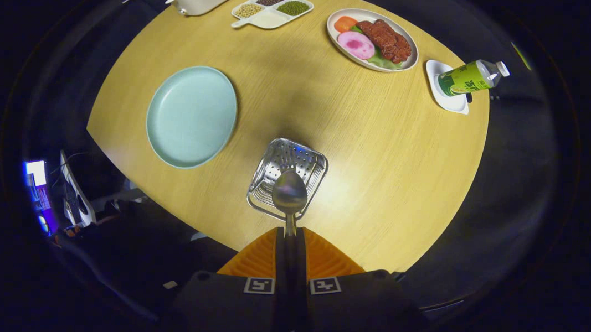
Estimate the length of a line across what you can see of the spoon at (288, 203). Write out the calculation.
Physical size ≈ 2.7 cm
Edges: (277, 208), (307, 197)
Apparent size = √((307 - 277)² + (208 - 197)²) = 32 px
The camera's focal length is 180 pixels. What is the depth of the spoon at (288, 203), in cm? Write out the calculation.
Depth = focal length · physical size / apparent size = 180 · 2.7 / 32 = 15.2 cm
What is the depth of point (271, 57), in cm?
29.3
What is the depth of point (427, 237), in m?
0.308
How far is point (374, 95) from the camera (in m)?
0.294
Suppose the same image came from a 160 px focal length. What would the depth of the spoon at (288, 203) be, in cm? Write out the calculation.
Depth = focal length · physical size / apparent size = 160 · 2.7 / 32 = 13.5 cm
